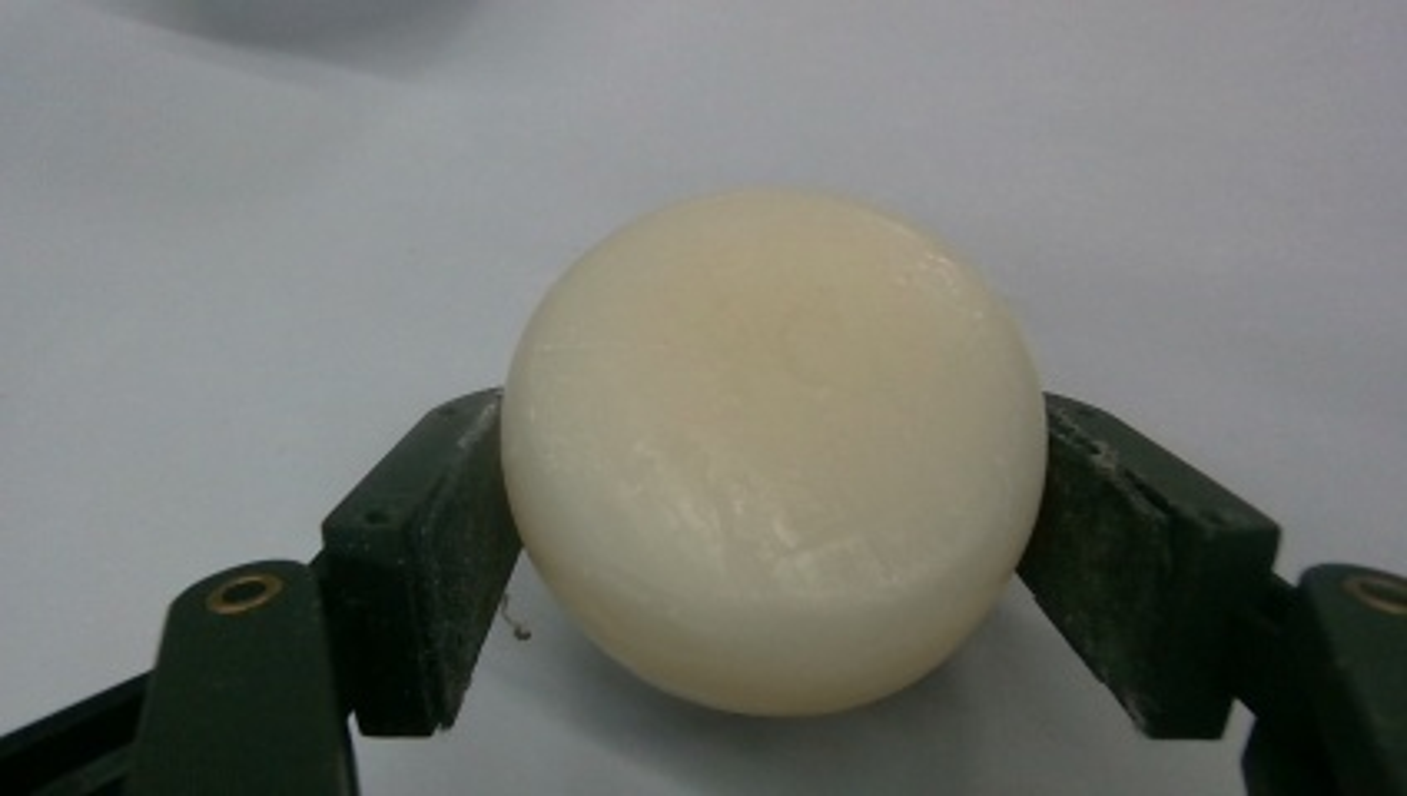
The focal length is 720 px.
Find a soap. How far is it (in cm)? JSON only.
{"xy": [774, 406], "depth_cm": 7.6}
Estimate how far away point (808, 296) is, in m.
0.082
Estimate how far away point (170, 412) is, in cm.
14.3
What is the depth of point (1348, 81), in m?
0.150
